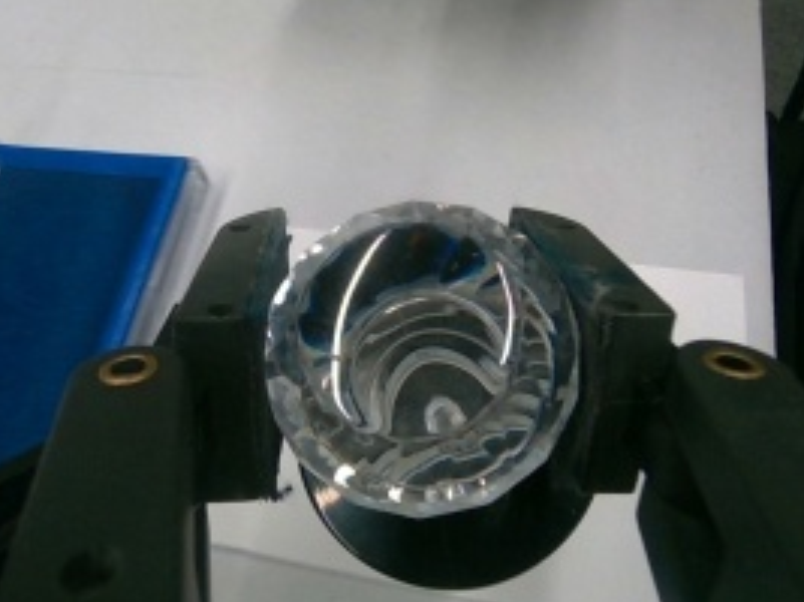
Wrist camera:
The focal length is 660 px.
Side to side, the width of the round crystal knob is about 0.041m.
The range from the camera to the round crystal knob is 0.091m.
